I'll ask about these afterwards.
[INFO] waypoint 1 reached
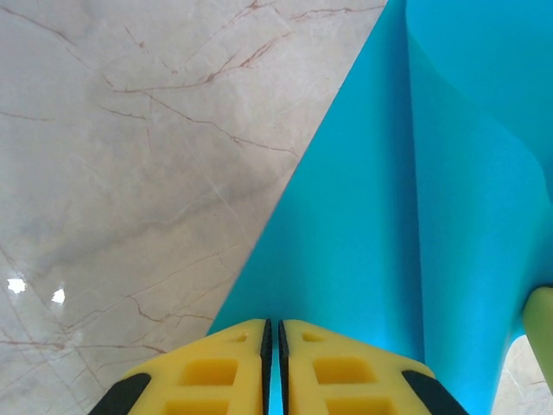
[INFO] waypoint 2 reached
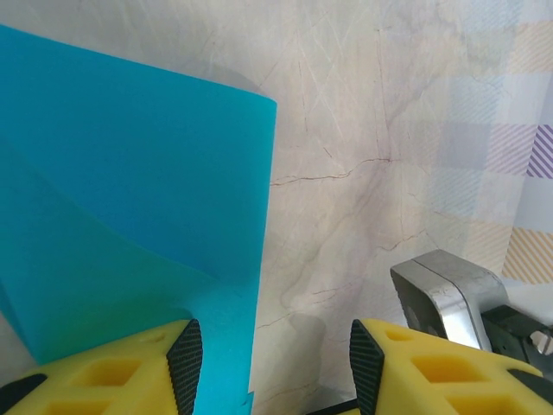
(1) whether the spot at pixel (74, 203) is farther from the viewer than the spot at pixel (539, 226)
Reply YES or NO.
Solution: NO
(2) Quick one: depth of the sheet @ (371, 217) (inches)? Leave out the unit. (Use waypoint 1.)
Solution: 3.6
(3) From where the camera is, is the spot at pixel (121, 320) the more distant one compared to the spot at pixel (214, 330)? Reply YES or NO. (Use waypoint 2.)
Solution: NO
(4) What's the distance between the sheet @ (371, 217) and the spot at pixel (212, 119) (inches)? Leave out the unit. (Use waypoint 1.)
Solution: 1.9
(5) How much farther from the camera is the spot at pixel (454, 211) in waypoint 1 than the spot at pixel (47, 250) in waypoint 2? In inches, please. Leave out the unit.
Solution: 1.3
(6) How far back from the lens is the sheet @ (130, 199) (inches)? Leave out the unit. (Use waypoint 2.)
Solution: 2.9
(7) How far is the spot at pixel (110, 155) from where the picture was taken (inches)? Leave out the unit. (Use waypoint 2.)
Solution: 2.8
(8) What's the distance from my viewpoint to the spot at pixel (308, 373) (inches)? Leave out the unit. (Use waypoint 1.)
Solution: 2.5
